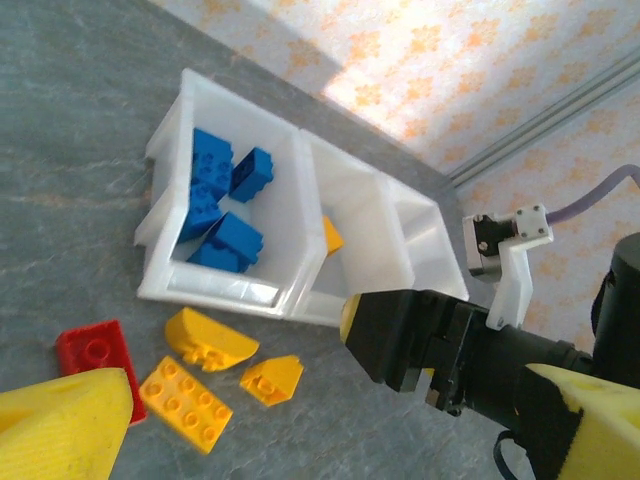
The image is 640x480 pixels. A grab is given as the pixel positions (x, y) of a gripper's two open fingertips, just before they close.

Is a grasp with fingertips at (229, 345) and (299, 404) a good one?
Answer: No

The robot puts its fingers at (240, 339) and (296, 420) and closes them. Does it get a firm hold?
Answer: No

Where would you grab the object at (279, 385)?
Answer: [[252, 429], [281, 339]]

